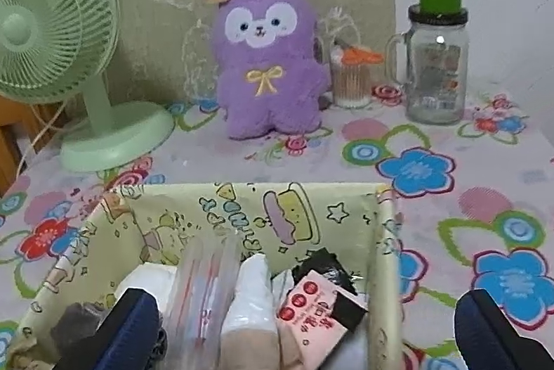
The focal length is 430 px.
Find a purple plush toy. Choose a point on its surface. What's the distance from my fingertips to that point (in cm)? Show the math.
Where the fingertips would meet: pixel (309, 298), depth ≈ 12.9 cm
Purple plush toy: pixel (264, 56), depth ≈ 49.5 cm
Ahead = object depth − fingertip depth = 49.5 − 12.9 = 36.6 cm
Right of the fingertips ≈ -5.0 cm
Down from the fingertips ≈ -18.0 cm
Straight-line distance = √(ahead² + right² + down²) = √(36.6² + (-5.0)² + (-18.0)²) = 41.1 cm
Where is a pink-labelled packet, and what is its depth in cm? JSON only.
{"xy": [317, 316], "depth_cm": 23.0}
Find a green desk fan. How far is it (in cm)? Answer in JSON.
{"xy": [36, 21], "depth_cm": 35.5}
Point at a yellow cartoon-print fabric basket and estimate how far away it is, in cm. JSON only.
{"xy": [239, 193], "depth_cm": 27.5}
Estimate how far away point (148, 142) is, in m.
0.53
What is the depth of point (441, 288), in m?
0.31
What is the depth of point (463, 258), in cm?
33.1
